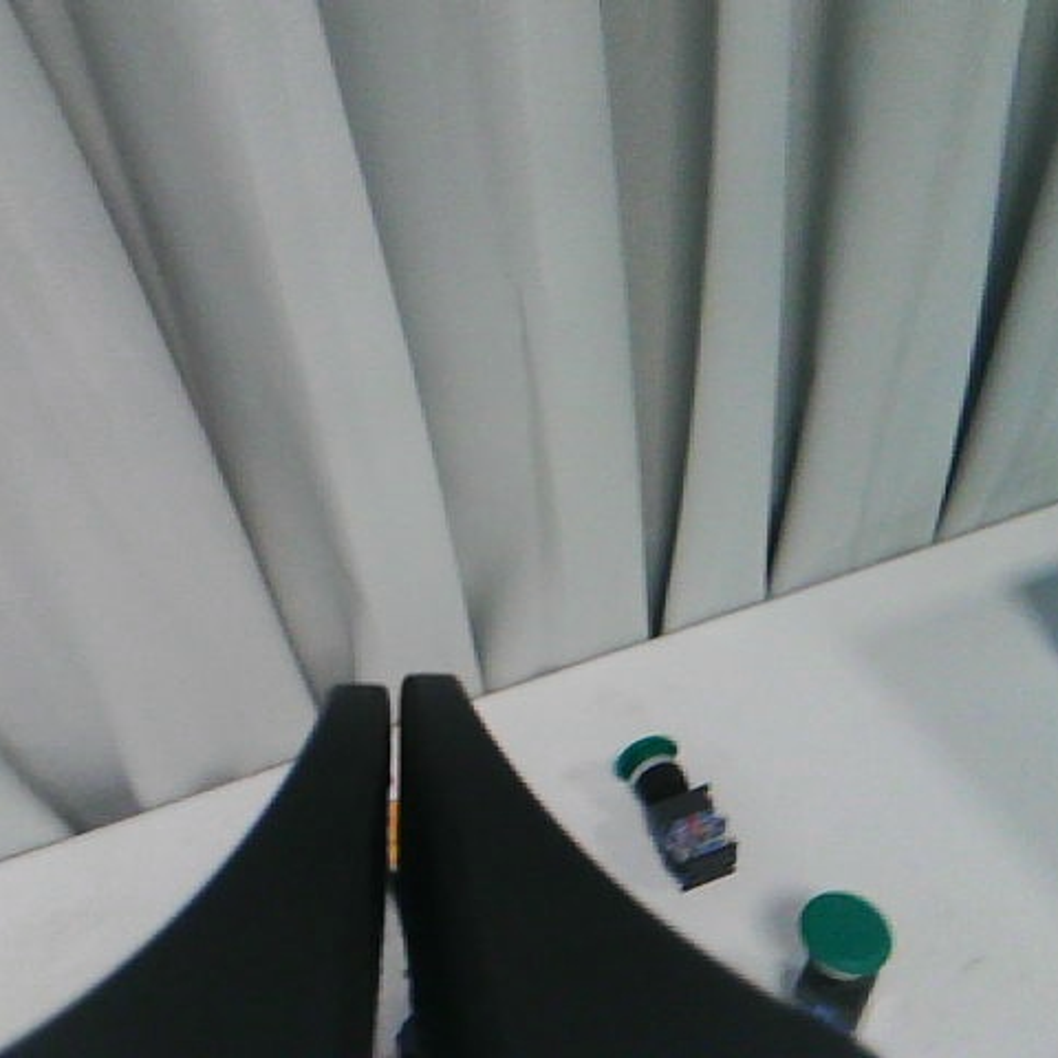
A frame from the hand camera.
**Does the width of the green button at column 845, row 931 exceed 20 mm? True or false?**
true

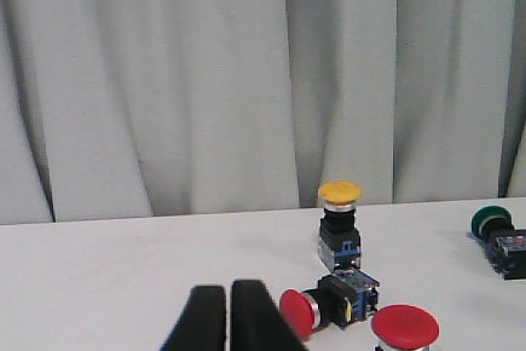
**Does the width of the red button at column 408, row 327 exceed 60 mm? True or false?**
false

